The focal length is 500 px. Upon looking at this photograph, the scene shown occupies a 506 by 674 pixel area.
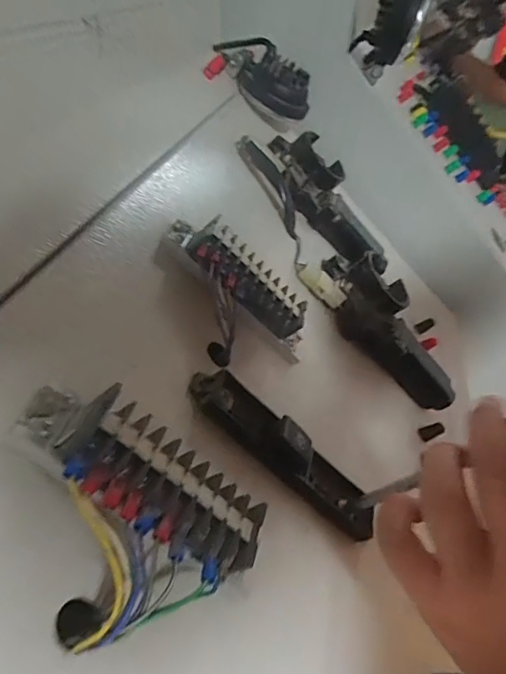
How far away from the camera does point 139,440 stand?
0.634 feet

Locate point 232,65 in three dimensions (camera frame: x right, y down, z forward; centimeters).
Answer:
(-2.2, -29.3, 54.4)

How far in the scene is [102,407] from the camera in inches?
7.30

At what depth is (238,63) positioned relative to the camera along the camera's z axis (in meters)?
0.541

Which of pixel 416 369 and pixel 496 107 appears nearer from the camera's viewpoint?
pixel 416 369

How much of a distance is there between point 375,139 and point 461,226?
18.4 centimetres

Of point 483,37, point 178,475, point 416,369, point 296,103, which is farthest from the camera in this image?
point 483,37

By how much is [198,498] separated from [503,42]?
1.591 meters

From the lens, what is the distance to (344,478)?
1.017ft

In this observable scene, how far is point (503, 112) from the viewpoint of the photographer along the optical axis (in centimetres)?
174.4

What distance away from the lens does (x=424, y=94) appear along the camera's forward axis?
2.688ft

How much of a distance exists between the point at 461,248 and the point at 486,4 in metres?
0.991

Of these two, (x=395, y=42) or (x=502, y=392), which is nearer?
(x=395, y=42)

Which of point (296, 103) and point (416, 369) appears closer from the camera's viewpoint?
point (416, 369)

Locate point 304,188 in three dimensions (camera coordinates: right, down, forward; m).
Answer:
(0.050, -0.144, 0.486)

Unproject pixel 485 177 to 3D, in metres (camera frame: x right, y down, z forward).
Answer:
(0.436, -0.300, 0.943)

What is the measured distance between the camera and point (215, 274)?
0.304m

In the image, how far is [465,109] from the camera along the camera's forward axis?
2.751ft

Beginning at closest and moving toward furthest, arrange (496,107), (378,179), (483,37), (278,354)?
(278,354)
(378,179)
(483,37)
(496,107)

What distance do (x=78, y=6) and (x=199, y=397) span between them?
0.244 meters

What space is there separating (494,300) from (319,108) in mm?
355

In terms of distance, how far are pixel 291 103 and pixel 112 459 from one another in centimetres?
47.4

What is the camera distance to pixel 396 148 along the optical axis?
62.0 centimetres
